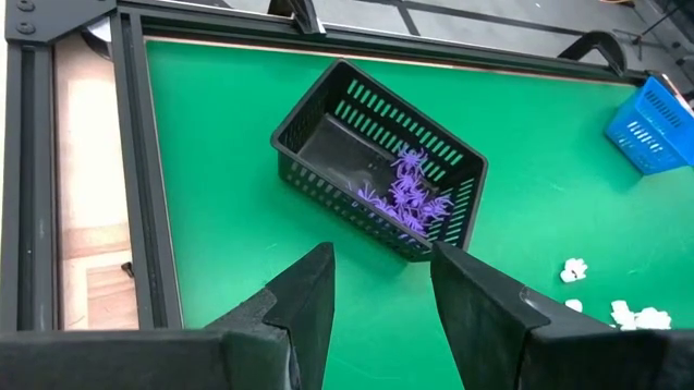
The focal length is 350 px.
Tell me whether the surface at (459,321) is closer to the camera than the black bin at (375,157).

Yes

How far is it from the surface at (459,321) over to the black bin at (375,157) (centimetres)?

About 24.0 cm

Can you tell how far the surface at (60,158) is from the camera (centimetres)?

About 20.6 cm

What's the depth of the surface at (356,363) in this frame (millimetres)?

About 228 mm

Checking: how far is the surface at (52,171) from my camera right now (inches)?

About 7.6 in

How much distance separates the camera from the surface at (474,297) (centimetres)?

About 7.6 cm

